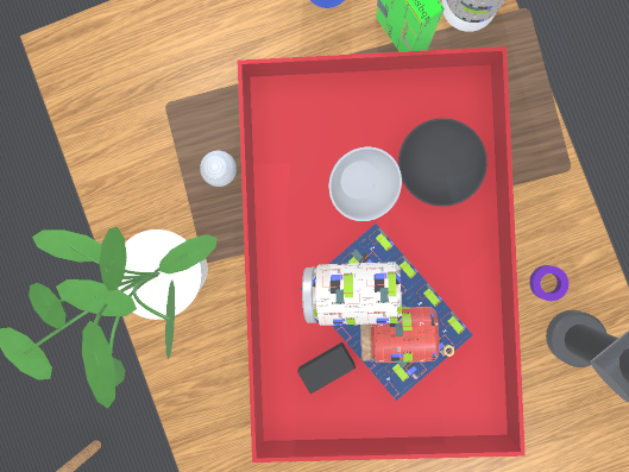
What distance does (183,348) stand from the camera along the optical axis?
96.1cm

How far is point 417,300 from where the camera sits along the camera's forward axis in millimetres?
922

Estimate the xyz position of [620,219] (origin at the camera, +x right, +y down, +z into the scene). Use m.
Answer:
(0.833, -0.045, 1.573)

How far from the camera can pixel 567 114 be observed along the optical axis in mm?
1580

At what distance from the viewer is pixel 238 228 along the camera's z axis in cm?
95.2

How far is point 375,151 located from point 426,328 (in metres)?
0.27

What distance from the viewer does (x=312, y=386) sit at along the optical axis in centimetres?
91.0

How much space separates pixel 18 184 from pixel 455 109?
1.31 metres

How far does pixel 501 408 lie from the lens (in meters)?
0.93

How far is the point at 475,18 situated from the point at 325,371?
58.4 centimetres

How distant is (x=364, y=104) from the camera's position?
36.81 inches

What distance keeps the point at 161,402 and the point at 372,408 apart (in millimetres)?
343

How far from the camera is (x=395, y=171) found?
0.86 metres

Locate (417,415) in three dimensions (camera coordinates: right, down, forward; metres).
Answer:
(0.165, 0.285, 0.933)

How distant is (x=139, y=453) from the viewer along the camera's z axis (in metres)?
1.66

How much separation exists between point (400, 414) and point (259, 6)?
2.284ft

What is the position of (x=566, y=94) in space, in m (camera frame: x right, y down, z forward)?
(0.692, -0.388, 1.580)

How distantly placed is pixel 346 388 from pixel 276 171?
1.197ft
